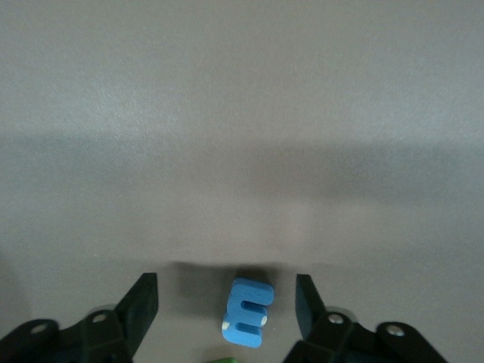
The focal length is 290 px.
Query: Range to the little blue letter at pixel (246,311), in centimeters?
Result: 16.1 cm.
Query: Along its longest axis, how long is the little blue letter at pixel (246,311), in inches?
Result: 1.5 in.
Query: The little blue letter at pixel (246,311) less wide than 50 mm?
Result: Yes.
